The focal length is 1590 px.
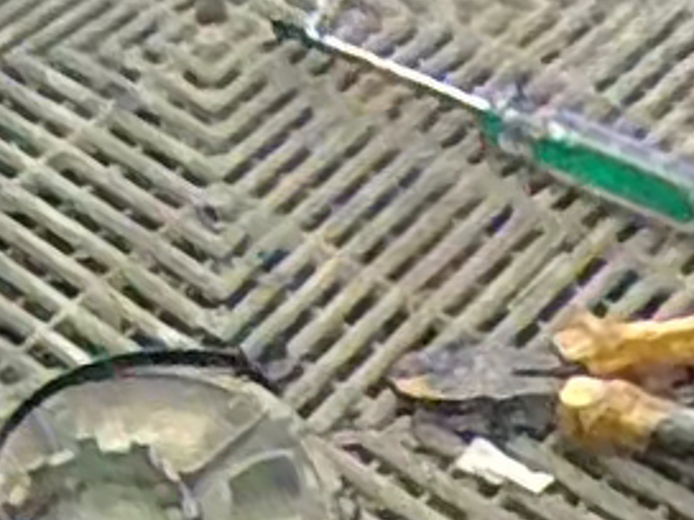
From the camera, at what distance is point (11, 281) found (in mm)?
546

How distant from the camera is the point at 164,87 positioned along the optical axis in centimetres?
59.9

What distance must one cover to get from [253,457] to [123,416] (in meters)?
0.047

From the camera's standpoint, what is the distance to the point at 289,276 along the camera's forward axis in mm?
540

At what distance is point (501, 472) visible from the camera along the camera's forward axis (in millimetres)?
477

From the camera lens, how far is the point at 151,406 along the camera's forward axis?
49.9 centimetres

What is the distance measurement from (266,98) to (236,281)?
84mm

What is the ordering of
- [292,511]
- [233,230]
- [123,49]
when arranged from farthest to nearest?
[123,49] > [233,230] > [292,511]

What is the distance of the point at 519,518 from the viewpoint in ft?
1.546

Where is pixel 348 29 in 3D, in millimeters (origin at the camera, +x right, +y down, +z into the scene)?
(1, -87, 613)

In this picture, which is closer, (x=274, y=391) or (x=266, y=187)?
(x=274, y=391)

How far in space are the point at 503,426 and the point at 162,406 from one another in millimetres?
107

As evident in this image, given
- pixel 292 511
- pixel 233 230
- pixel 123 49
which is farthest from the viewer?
pixel 123 49

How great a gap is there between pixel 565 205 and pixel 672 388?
88 mm

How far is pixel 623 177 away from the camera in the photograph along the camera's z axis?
21.05 inches

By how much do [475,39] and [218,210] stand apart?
129 millimetres

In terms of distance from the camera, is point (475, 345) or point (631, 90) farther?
point (631, 90)

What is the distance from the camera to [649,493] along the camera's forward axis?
1.561ft

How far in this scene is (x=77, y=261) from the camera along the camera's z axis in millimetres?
550

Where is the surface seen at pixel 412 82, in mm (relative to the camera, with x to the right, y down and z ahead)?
(24, -65, 591)

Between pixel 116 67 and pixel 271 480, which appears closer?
pixel 271 480

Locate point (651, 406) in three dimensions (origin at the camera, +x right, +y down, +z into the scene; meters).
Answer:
(0.091, 0.044, 0.469)

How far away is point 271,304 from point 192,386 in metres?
0.045
